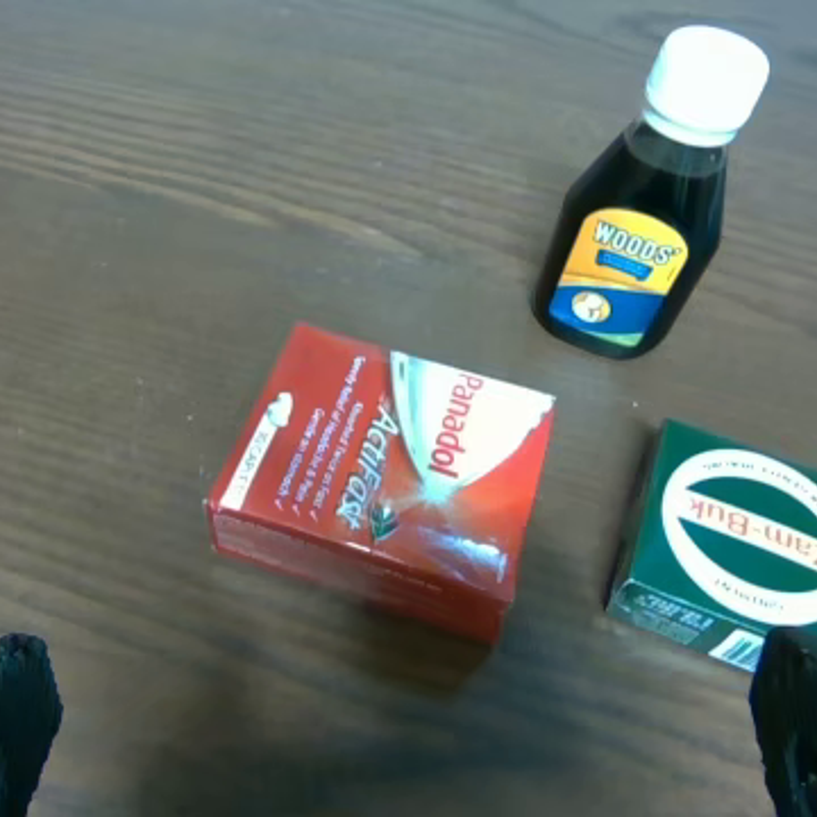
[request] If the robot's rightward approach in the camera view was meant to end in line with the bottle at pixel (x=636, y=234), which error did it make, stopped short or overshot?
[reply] Stopped short
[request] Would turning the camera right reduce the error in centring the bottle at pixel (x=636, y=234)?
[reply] Yes
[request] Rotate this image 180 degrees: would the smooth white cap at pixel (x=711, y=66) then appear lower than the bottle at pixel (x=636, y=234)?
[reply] Yes
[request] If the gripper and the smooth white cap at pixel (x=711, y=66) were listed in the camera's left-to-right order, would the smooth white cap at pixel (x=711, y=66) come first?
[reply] No
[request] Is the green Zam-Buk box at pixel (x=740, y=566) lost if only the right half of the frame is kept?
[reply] No
